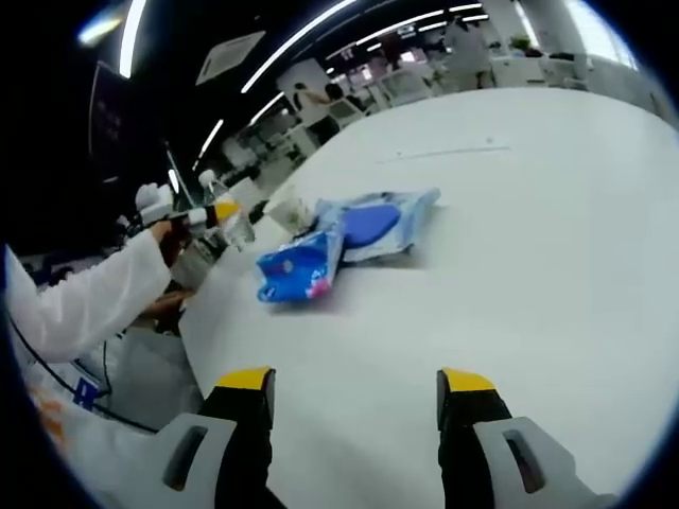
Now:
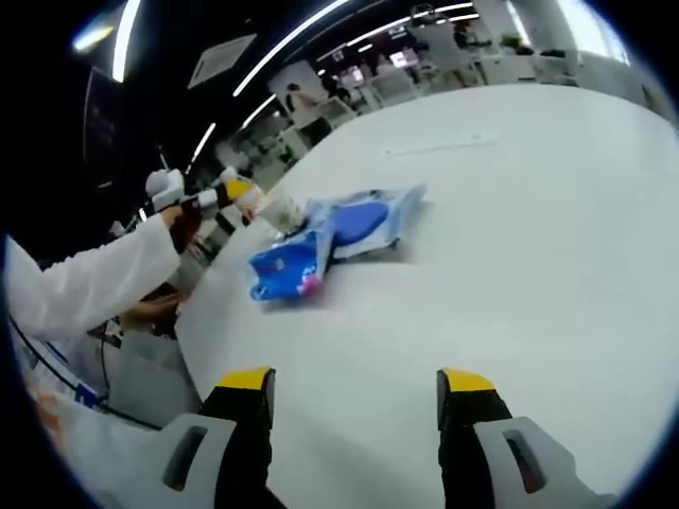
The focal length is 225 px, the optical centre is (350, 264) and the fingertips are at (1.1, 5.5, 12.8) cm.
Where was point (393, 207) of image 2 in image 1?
[406, 211]
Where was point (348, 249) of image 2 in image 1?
[358, 253]
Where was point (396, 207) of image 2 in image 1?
[409, 212]
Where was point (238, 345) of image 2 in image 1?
[243, 346]
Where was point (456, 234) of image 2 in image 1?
[470, 241]
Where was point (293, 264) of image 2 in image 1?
[302, 266]
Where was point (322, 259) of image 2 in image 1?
[332, 262]
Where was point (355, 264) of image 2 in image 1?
[366, 268]
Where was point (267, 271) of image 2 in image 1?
[275, 273]
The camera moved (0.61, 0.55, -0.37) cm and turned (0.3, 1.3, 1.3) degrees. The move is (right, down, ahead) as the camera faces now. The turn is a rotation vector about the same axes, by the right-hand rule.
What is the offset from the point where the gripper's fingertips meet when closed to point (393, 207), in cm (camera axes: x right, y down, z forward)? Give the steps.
Same point in image 1: (406, 211)
Lens distortion: small
With the camera's turn undone = (406, 211) rotated by (-0.3, -1.3, -1.3) degrees = (399, 211)
Shift in x = 399 − 393 = 6 px, too small to triangulate
Depth by eye ≈ 28.5 cm
Right of the camera ≈ 5.6 cm
Down from the camera ≈ -7.5 cm
From the fingertips = (right, down, depth) − fingertips = (5.6, -7.5, 28.5) − (1.1, 5.5, 12.8) = (4.5, -13.0, 15.7) cm
Between the fingers? no
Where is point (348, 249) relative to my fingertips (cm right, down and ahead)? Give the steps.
Same point in image 1: (358, 253)
Lens distortion: small
With the camera's turn undone = (358, 253) rotated by (-0.3, -1.3, -1.3) degrees = (353, 254)
Shift in x = 353 − 348 = 5 px, too small to triangulate
Depth by eye ≈ 28.2 cm
Right of the camera = (x − centre x) × depth / focal length = (348 − 350) × 28.2 / 225 = -0.3 cm
Down from the camera = (y − centre y) × depth / focal length = (249 − 264) × 28.2 / 225 = -1.9 cm
From the fingertips = (right, down, depth) − fingertips = (-0.3, -1.9, 28.2) − (1.1, 5.5, 12.8) = (-1.4, -7.4, 15.4) cm
Between the fingers? no
